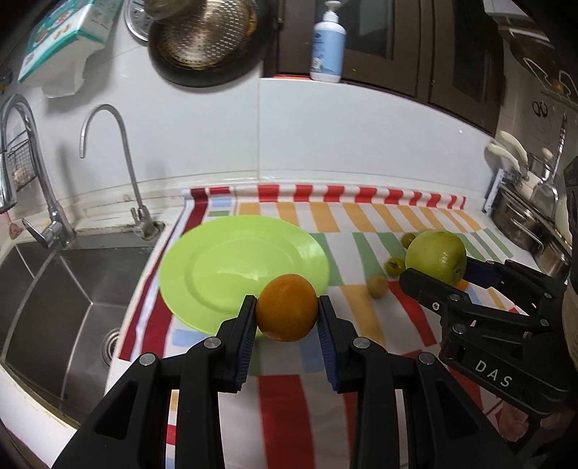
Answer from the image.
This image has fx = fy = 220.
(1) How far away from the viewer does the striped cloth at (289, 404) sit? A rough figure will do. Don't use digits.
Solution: Six inches.
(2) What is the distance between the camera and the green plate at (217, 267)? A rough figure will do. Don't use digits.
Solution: Eleven inches.
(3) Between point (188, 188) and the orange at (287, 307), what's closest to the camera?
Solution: The orange at (287, 307).
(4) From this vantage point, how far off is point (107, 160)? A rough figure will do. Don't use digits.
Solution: Fourteen inches.
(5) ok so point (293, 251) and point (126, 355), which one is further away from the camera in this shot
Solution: Point (293, 251).
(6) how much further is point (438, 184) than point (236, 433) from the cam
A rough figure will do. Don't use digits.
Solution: Thirteen inches.
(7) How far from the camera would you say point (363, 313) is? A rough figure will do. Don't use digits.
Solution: Ten inches.
